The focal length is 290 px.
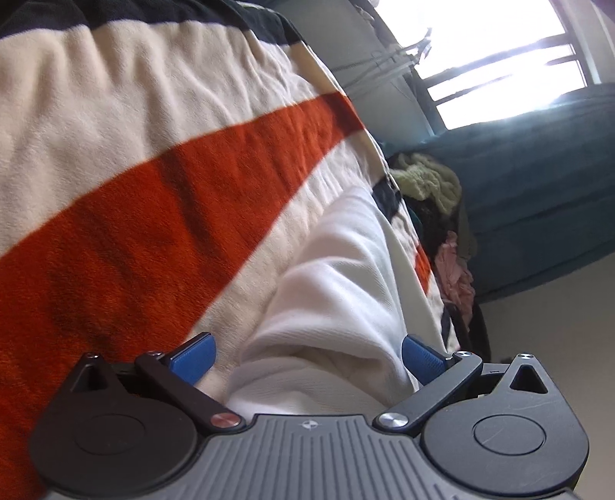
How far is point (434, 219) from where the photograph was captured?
144.8 centimetres

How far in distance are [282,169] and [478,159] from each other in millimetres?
1699

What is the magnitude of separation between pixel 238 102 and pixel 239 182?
9.6 cm

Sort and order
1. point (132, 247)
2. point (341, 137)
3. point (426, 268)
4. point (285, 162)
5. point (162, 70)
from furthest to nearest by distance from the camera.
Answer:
point (426, 268) → point (341, 137) → point (285, 162) → point (162, 70) → point (132, 247)

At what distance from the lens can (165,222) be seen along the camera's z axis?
14.7 cm

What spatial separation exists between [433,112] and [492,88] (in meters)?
0.48

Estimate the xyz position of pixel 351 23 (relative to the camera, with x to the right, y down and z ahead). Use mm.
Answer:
(226, -1421, 1207)

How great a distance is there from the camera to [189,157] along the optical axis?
172 millimetres

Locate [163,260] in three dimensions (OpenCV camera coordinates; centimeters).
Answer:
(-8.1, -0.5, 14.3)

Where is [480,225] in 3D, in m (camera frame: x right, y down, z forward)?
(1.179, -0.309, 1.778)

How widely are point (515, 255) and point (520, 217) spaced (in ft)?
1.09

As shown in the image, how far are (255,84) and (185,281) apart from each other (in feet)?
0.83

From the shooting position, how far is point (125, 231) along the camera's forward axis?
0.12 meters

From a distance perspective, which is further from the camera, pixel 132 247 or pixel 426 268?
pixel 426 268

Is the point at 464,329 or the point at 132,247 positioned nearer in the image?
the point at 132,247

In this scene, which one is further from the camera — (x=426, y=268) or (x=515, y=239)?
(x=515, y=239)

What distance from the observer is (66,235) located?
94 mm

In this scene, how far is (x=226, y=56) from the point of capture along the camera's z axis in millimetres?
232

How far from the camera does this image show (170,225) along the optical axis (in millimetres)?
151

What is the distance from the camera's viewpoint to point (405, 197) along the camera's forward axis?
4.529 ft

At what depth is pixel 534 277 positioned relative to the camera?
73.58 inches

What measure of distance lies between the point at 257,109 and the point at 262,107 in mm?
12

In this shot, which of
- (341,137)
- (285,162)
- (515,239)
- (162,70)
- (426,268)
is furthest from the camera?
(515,239)
